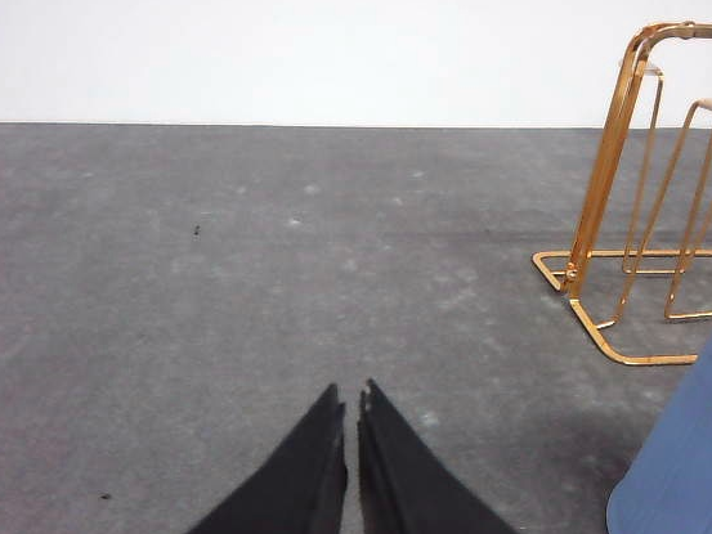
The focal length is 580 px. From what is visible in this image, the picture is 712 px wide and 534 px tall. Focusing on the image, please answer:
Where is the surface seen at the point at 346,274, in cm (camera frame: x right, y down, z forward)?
(-0.6, 0.5, 41.2)

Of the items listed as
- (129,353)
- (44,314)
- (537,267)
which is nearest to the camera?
(129,353)

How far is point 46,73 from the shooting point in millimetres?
651

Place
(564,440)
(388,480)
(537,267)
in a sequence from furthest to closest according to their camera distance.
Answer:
(537,267) > (564,440) > (388,480)

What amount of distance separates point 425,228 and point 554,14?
347 mm

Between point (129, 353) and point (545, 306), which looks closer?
point (129, 353)

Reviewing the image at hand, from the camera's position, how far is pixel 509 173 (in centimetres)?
59.9

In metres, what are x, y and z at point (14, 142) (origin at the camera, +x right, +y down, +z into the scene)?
(-0.361, -0.133, 0.620)

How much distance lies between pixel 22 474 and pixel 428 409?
188 mm

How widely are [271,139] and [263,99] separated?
56 millimetres

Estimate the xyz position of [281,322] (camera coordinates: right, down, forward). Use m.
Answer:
(-0.046, 0.034, 0.360)

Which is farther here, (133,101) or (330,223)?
(133,101)

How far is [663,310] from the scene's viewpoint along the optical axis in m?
0.387

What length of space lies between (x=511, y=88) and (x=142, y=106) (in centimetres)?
43.3

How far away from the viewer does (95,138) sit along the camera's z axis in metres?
0.638

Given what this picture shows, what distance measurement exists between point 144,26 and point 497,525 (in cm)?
67.6

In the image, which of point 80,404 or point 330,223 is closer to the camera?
point 80,404

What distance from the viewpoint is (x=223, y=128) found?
0.689 meters

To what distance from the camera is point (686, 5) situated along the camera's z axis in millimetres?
659

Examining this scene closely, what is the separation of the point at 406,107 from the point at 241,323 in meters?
0.430

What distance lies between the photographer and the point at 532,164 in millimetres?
621

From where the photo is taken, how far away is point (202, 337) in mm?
342

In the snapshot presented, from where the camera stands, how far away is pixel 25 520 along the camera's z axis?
0.236 meters
